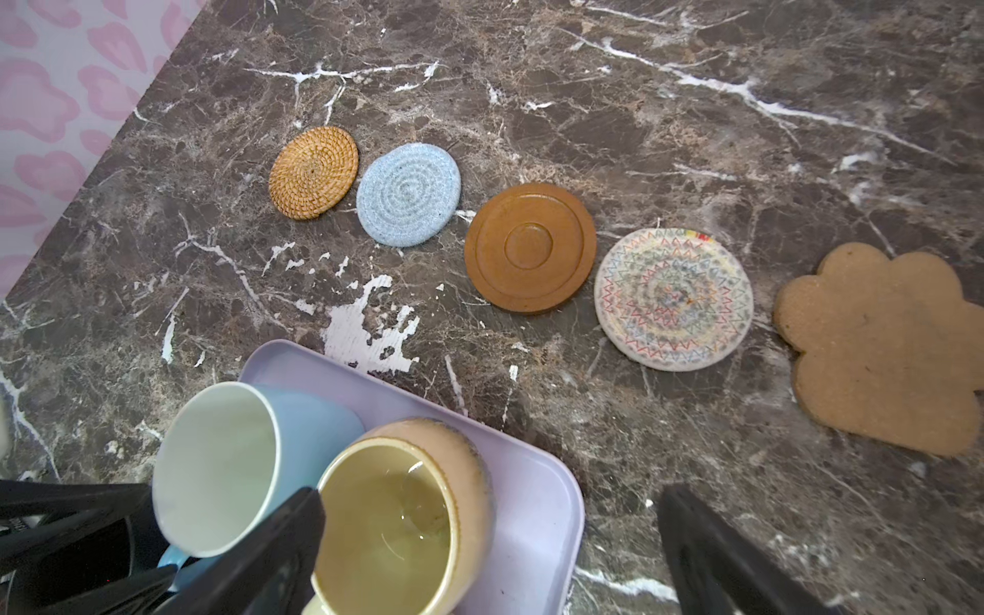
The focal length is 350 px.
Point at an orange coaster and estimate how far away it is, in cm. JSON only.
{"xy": [313, 172], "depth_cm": 36.9}
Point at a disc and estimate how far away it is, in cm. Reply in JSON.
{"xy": [530, 247], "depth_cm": 29.0}
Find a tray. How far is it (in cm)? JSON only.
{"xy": [533, 505], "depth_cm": 24.1}
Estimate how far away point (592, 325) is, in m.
0.269
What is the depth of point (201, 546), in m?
0.184
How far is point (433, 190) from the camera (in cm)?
32.7
